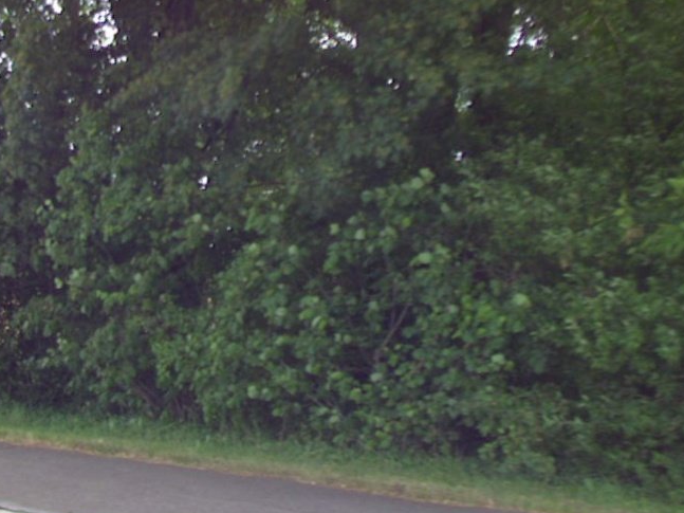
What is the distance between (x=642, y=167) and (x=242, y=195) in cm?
357

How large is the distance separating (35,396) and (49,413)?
530mm

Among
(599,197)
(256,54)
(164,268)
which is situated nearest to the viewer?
(256,54)

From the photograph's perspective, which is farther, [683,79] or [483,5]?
[683,79]

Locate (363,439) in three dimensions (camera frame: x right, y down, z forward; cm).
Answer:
(17, 177, 1085)

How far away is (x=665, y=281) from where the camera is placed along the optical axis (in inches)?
317

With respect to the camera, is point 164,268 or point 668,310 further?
point 164,268

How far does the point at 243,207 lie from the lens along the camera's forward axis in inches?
386

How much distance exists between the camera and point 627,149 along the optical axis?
9053 millimetres

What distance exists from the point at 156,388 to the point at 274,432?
1.38 m

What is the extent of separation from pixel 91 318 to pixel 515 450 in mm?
4912

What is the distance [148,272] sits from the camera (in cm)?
1069

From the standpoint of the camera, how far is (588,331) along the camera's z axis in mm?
8331

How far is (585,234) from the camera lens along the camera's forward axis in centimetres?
823

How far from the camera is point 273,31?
9432mm

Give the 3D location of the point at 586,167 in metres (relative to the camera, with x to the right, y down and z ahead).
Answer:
(1.77, -0.65, 8.59)

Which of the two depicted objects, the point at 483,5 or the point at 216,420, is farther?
the point at 216,420

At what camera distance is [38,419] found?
39.8 feet

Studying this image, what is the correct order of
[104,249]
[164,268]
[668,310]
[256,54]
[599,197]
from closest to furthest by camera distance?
[668,310] → [256,54] → [599,197] → [164,268] → [104,249]

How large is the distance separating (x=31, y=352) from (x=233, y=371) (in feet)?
17.3

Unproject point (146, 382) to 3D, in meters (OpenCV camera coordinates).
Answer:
(-2.18, 1.38, 11.67)

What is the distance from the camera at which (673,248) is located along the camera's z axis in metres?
7.97

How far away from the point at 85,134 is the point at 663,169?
599 cm
